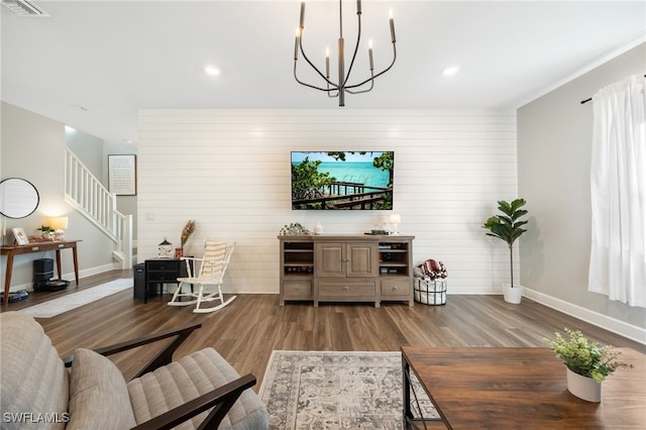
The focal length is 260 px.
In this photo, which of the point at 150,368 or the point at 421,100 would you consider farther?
the point at 421,100

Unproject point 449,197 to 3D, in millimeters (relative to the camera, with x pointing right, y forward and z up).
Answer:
(2008, 4160, 280)

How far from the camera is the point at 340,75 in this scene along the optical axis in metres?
1.71

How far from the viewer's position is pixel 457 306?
3.59 meters

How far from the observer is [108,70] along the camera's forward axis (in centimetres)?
304

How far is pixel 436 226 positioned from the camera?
4.17 meters

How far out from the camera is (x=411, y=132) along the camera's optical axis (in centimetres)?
420

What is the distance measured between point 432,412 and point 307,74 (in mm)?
3390

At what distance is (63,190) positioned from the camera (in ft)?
16.1

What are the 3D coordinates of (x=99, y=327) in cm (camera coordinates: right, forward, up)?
(-245, 288, -123)

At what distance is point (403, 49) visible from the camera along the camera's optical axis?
8.82 ft

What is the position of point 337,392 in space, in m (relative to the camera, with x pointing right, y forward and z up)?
(0.10, 1.80, -1.22)

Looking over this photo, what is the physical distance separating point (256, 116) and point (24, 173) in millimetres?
3907

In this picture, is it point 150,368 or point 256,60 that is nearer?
point 150,368

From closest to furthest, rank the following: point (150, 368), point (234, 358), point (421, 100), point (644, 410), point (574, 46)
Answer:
point (644, 410) → point (150, 368) → point (234, 358) → point (574, 46) → point (421, 100)

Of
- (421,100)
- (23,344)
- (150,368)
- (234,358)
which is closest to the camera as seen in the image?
(23,344)

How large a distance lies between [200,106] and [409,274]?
4001 mm

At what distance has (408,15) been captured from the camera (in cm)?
222

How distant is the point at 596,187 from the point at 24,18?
18.7 feet

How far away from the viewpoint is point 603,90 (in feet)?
9.01

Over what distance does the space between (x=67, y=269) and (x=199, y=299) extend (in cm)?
358

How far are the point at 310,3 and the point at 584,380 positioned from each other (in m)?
2.83
